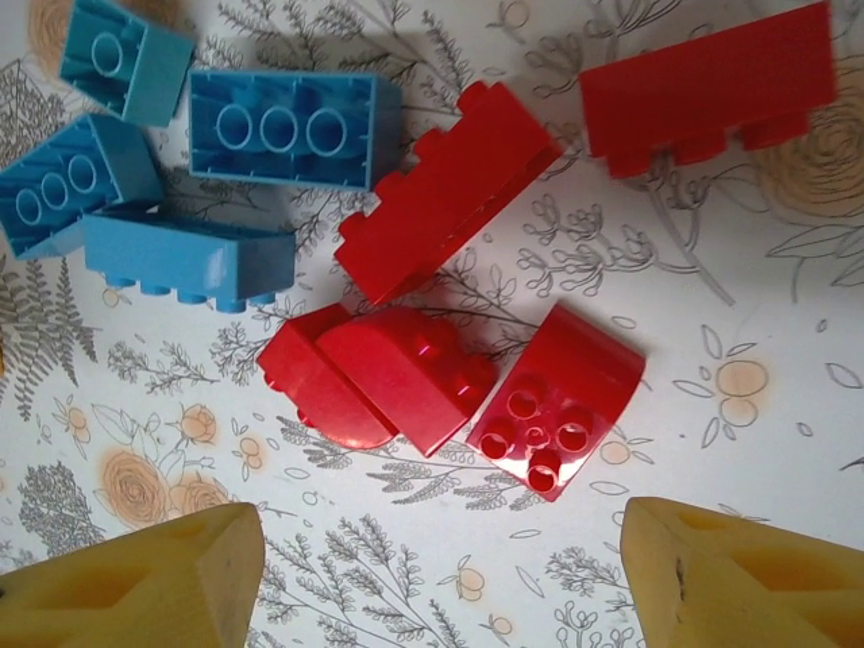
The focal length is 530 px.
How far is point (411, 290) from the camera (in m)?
0.170
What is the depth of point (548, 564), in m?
0.180
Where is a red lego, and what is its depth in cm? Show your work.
Location: (753, 77)
Opposite edges: (698, 37), (725, 132)
Size in pixels = √((725 - 698)² + (132 - 37)²) = 99 px
True size ≈ 2.0 cm
Depth = focal length × true size / size in pixels = 530 × 2.0 / 99 = 10.7 cm
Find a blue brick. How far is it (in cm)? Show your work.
Location: (321, 128)
Opposite edges: (191, 128), (400, 132)
Size in pixels = √((400 - 191)² + (132 - 128)²) = 209 px
True size ≈ 6.6 cm
Depth = focal length × true size / size in pixels = 530 × 6.6 / 209 = 16.7 cm
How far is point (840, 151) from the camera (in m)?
0.130
